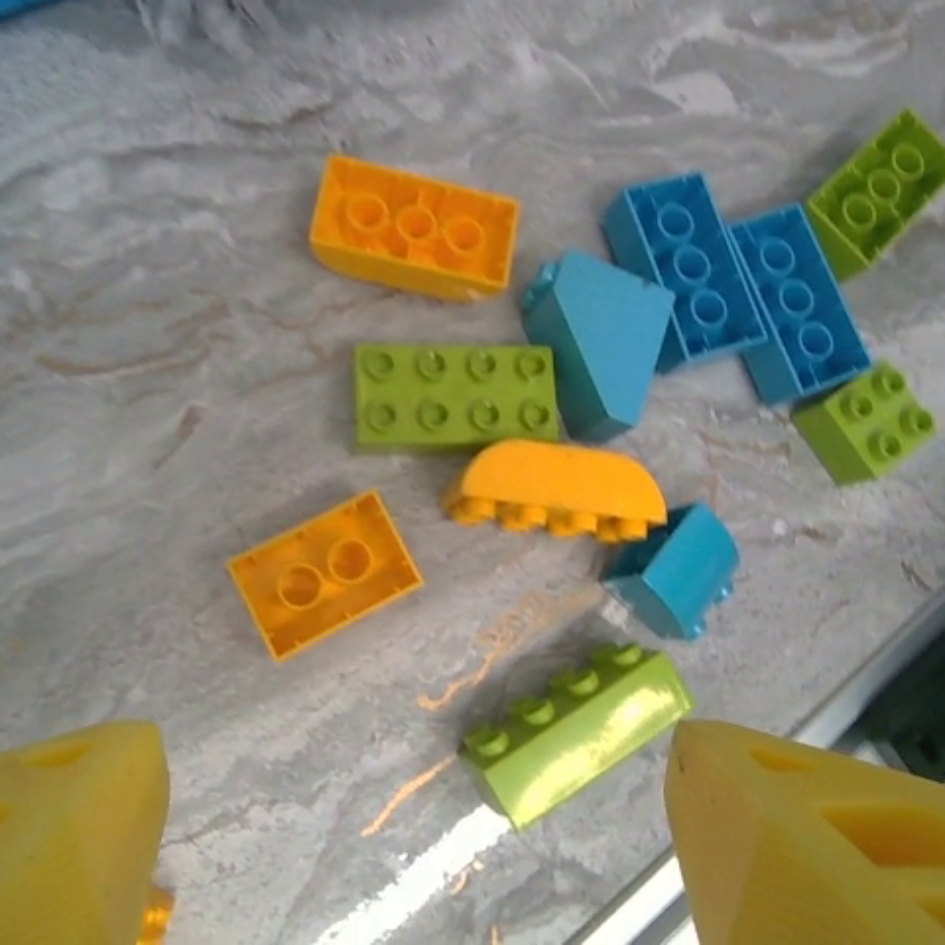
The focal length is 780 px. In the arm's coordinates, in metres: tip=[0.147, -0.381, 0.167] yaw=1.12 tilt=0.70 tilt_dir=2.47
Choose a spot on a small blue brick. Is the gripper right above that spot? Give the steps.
Small blue brick: pixel (603, 319)
Spot straight below the gripper: (328, 700)
Error right in the image ≈ 0.079 m
Error up in the image ≈ 0.115 m
Image right, in the arm's axes = (cos(yaw), sin(yaw)) = (cos(1.12), sin(1.12)) = (0.436, 0.900)
Image up, in the arm's axes = (-sin(yaw), cos(yaw)) = (-0.900, 0.436)
Move = error right · image right + error up · image up = 0.079 · (0.436, 0.900) + 0.115 · (-0.900, 0.436) = (-0.069, 0.121) m
Target = tip + move = (0.147, -0.381) + (-0.069, 0.121) = (0.078, -0.260) m
Distance to move = √((-0.069)² + 0.121²) = 0.139 m
Lined up (within 0.02 m)? 0.139 ≥ 0.02, so no
